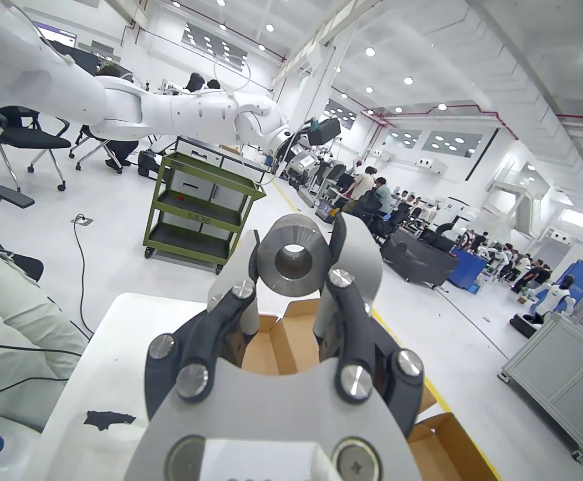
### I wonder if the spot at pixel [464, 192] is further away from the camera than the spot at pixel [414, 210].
Yes.

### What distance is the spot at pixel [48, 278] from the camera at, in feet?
3.6 ft.

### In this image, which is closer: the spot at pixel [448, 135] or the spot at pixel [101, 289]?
The spot at pixel [101, 289].

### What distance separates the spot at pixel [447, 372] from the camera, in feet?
5.7 ft.

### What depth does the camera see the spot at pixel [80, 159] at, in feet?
7.5 ft.

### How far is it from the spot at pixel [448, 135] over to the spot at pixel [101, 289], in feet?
25.3 ft.

